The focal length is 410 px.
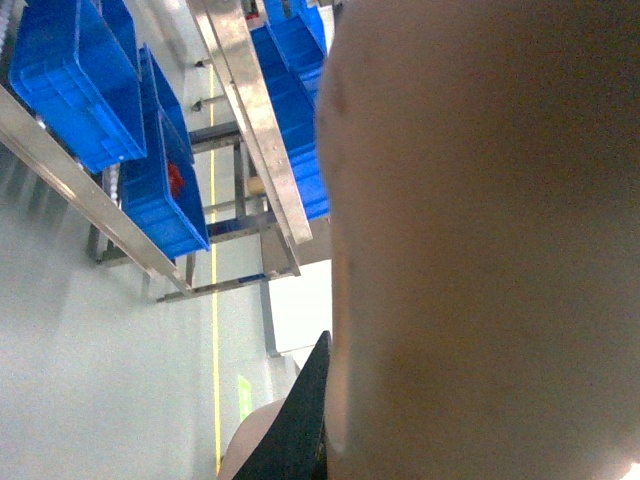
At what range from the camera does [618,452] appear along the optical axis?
0.174 ft

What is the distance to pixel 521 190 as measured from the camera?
0.146ft

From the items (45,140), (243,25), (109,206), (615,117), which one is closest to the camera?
(615,117)

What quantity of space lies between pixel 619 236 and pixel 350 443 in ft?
0.158

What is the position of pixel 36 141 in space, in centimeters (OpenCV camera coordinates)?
(-70.1, -25.4, 96.5)

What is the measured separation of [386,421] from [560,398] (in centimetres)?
2.4

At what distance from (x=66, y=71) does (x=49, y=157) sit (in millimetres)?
220

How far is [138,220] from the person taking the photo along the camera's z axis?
1321mm

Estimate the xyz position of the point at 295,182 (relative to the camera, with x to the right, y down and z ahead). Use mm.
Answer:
(-97, -193, 1204)

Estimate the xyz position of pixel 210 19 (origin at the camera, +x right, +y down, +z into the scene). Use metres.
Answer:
(-0.236, -0.458, 0.806)

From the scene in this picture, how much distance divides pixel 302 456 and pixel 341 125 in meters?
0.055

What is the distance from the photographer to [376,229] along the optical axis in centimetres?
5.7

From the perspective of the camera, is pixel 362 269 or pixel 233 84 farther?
pixel 233 84

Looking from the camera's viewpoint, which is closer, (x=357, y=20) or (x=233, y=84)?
(x=357, y=20)

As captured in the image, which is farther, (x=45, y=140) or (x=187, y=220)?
(x=187, y=220)

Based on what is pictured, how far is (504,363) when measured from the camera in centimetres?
5.0

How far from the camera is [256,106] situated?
3.212 ft

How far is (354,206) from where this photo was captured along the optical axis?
0.060 m

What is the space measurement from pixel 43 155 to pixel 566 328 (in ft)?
4.021

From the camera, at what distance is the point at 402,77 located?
5.0cm

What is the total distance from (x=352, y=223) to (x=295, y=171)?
1.231 meters

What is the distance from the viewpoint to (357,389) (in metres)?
0.065

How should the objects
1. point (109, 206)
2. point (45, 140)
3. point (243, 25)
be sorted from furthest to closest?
1. point (109, 206)
2. point (45, 140)
3. point (243, 25)
